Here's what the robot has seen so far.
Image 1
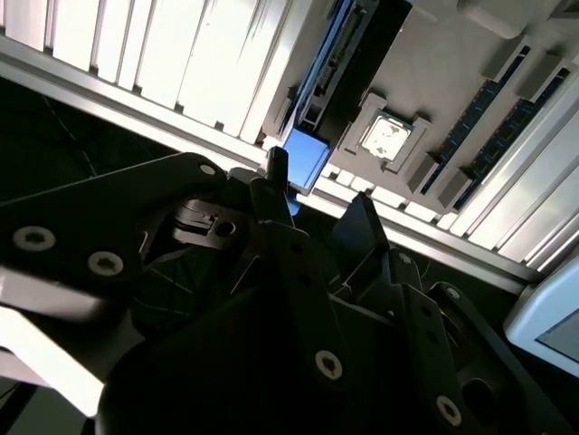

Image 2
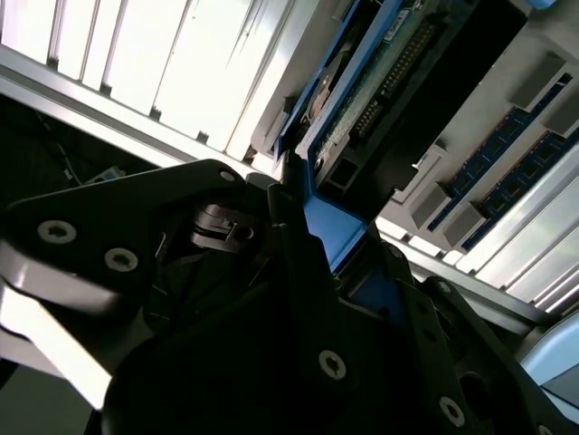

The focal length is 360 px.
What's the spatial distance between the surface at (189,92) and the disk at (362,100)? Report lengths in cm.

roughly 18.5 cm

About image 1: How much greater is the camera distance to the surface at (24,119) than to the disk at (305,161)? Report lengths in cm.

roughly 100.8 cm

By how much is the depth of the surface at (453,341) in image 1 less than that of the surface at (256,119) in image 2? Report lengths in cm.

17.2 cm

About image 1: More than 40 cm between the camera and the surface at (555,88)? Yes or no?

no

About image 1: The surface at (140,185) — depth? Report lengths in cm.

roughly 8.9 cm

